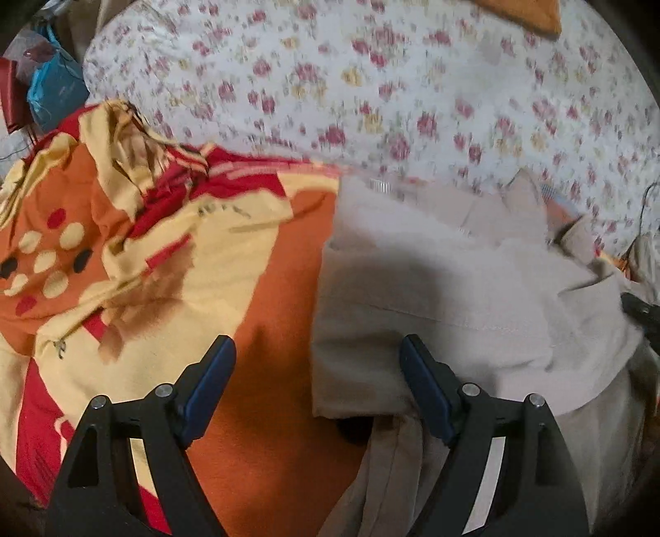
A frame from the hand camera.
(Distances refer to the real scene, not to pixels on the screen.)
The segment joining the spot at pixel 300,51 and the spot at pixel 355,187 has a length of 22.5 centimetres.
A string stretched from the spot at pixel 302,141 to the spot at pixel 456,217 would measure 20.0 centimetres.
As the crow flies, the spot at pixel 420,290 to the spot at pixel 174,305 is 16.1 centimetres.
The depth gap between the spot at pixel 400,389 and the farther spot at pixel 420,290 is 3.5 centimetres.
